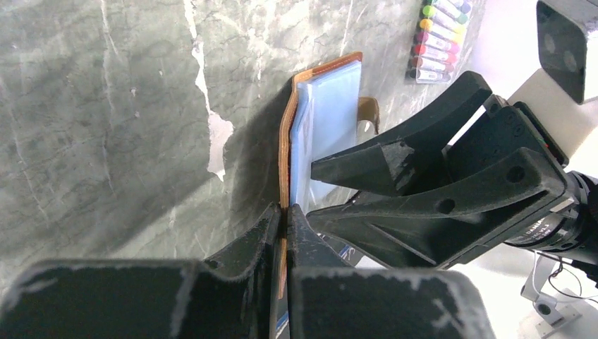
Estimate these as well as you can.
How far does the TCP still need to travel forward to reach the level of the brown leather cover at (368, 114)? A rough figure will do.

Around 5 in.

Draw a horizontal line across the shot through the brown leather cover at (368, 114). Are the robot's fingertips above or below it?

Below.

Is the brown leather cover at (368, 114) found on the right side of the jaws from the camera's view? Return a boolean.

True

